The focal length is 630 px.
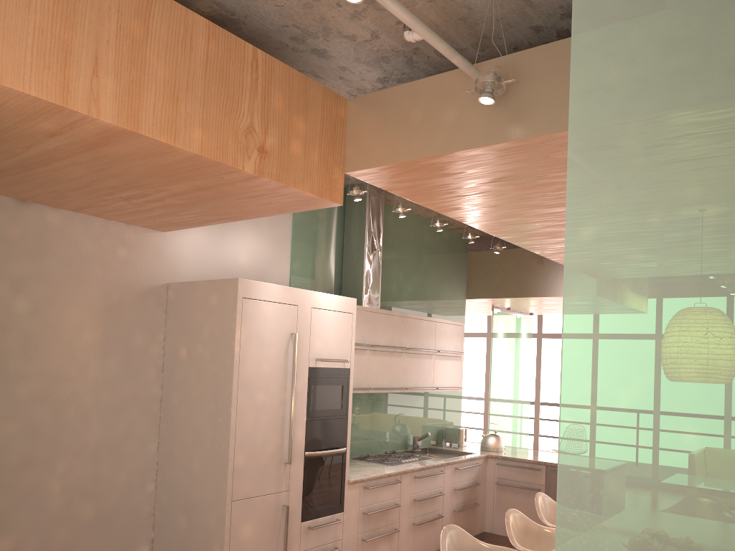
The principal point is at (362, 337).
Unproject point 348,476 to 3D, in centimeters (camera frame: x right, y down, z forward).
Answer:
(-11, 105, 479)

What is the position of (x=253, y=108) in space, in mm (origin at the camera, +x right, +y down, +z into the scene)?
(-492, -1032, 2862)

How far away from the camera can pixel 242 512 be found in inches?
156

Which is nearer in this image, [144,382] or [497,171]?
[497,171]

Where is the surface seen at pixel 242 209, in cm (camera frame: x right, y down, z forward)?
(-67, -72, 356)

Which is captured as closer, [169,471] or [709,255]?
[709,255]

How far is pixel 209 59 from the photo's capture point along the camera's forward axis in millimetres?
2664

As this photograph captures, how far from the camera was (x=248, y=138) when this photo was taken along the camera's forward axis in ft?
9.32

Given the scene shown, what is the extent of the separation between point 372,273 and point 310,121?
261cm

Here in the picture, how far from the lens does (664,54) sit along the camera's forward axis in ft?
4.69

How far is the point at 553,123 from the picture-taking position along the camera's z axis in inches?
106

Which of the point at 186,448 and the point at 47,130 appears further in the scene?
the point at 186,448

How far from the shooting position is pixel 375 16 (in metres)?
2.95

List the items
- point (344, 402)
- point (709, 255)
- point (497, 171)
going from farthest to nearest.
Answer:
point (344, 402), point (497, 171), point (709, 255)

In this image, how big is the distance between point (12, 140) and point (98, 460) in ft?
6.97

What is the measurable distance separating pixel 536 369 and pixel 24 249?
963 cm

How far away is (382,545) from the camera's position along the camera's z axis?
516 centimetres

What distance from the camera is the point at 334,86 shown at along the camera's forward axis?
371 cm

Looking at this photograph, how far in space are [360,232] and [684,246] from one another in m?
4.40

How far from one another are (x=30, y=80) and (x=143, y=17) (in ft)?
1.84

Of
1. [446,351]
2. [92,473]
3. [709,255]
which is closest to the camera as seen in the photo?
[709,255]

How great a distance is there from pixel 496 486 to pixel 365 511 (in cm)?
208

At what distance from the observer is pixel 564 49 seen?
267 centimetres
